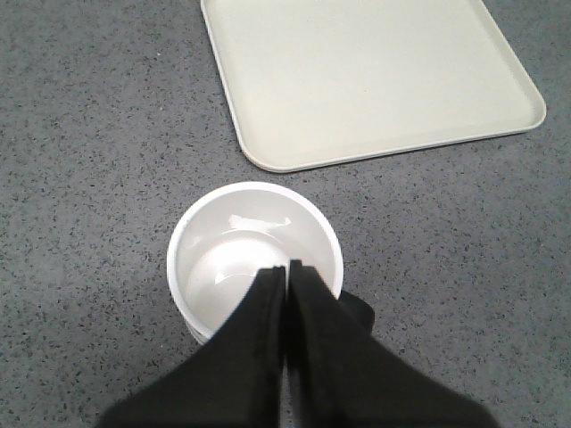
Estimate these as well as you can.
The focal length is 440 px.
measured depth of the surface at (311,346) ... 7.9 cm.
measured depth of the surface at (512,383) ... 31.1 cm.
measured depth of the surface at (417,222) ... 35.7 cm.
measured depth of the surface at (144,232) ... 31.7 cm.
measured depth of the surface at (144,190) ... 33.0 cm.
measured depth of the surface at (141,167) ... 33.9 cm.
